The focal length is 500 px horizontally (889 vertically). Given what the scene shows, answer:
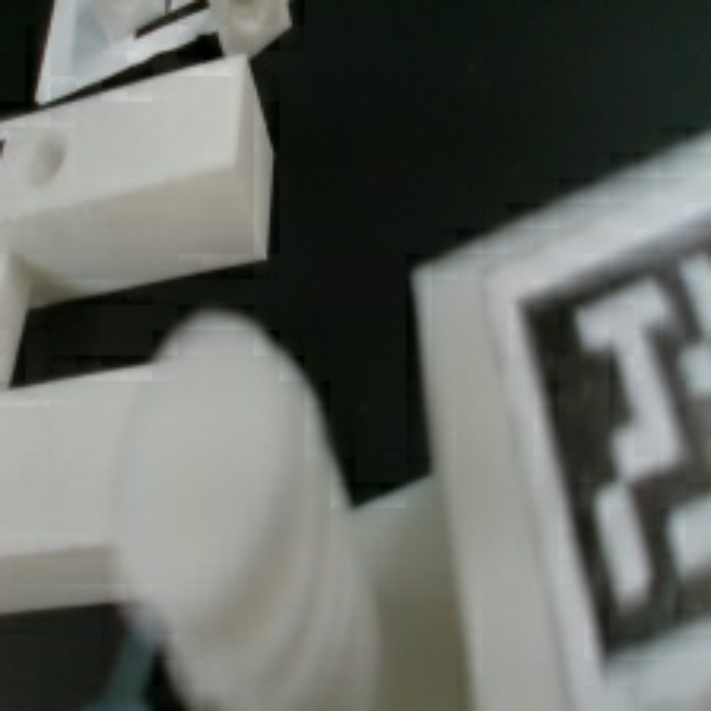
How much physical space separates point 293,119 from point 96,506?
0.12m

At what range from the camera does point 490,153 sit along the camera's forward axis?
18.2 cm

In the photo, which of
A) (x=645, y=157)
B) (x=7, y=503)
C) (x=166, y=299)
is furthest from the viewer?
(x=166, y=299)

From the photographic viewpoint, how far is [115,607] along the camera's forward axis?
0.519 ft

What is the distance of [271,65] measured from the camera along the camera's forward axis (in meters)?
0.22

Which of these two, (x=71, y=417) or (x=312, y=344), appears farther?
(x=312, y=344)

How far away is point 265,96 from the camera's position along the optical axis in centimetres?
21.5

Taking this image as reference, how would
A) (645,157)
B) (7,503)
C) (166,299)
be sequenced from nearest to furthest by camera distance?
(7,503) → (645,157) → (166,299)

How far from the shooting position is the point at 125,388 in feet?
0.47

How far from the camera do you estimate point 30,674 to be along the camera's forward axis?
0.516 feet

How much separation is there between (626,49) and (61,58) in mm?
257

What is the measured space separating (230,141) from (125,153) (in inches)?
1.54

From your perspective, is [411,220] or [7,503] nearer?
[7,503]

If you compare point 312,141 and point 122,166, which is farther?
point 312,141

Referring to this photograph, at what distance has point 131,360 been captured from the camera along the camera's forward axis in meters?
0.19

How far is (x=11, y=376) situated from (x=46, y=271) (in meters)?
0.03

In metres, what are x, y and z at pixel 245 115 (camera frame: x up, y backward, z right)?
(0.046, -0.175, -0.040)

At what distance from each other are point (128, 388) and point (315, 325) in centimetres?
6.1

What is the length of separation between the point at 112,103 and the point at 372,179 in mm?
96

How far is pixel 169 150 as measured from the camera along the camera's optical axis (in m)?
0.17

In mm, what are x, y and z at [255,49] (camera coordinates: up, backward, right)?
(75, -222, -46)

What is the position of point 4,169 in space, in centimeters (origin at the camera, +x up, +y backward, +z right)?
(3.7, -18.5, -13.2)

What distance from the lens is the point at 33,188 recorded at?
0.18m
